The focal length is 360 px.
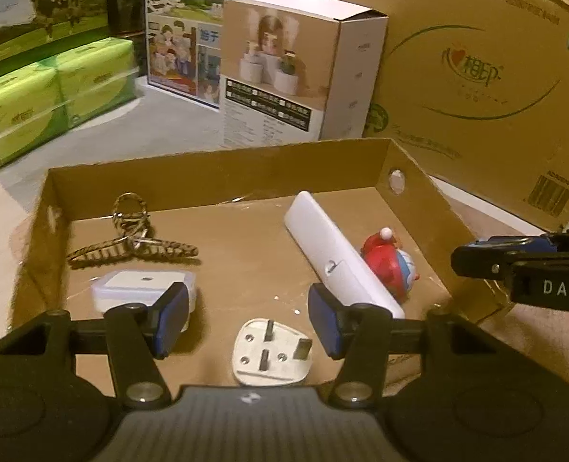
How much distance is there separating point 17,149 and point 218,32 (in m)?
0.300

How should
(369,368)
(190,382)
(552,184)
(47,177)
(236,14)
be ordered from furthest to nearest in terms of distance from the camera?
1. (552,184)
2. (236,14)
3. (47,177)
4. (190,382)
5. (369,368)

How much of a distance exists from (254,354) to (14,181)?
33.3cm

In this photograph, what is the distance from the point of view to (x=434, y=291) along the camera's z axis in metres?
0.296

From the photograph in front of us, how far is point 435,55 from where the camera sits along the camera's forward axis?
1.120 ft

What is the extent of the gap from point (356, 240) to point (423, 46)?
0.233 m

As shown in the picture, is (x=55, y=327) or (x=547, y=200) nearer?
(x=55, y=327)

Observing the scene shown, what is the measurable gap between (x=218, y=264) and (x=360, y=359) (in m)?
0.224

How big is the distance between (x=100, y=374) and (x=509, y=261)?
257 millimetres

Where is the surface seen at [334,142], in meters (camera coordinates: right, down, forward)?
(0.048, -0.083, 0.330)

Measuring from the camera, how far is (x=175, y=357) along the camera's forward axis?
0.739 ft

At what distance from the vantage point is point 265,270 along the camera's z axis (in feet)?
0.955

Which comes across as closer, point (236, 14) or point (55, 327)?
point (55, 327)

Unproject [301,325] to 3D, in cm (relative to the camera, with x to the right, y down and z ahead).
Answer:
(1.3, 7.0, 25.9)

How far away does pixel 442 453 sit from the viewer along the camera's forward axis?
45 mm

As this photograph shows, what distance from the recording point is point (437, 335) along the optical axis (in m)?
0.083

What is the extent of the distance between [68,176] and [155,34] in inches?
12.70

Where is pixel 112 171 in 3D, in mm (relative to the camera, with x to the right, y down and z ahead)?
(-143, -49, 272)

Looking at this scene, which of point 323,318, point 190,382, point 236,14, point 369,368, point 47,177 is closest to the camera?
point 369,368

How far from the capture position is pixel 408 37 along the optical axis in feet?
1.133

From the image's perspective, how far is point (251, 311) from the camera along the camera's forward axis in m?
0.262

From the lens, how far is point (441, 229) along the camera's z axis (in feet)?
0.988

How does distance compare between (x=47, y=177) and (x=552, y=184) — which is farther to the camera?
(x=552, y=184)
